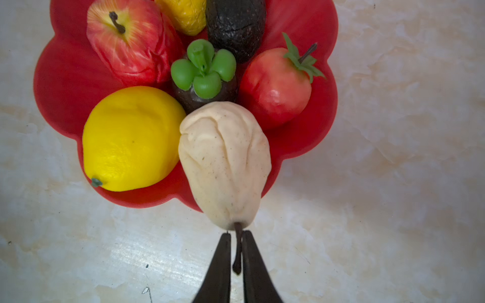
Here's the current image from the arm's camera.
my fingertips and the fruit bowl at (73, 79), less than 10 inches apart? Yes
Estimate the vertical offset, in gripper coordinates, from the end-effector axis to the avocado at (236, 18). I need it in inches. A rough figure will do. Up 4 inches
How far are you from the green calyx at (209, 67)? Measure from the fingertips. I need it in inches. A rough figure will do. 4 inches
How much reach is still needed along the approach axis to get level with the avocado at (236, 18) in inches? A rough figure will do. 4 inches
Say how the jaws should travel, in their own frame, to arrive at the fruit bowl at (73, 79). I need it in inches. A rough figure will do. Left 6 inches, up 3 inches, forward 4 inches
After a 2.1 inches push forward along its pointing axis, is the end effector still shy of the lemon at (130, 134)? No
